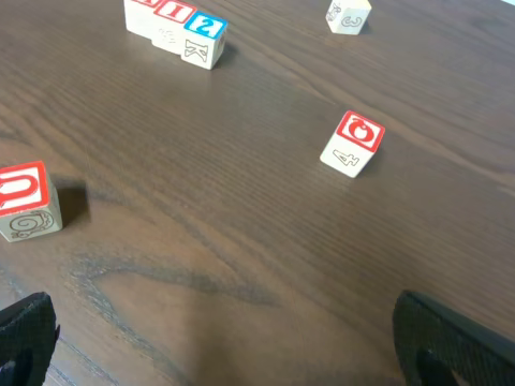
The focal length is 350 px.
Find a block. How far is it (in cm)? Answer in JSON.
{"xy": [23, 205], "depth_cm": 17.8}
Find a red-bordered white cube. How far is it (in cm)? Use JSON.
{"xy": [171, 30], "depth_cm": 28.9}
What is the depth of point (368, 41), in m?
0.358
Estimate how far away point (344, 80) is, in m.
0.316
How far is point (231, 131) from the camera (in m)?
0.264
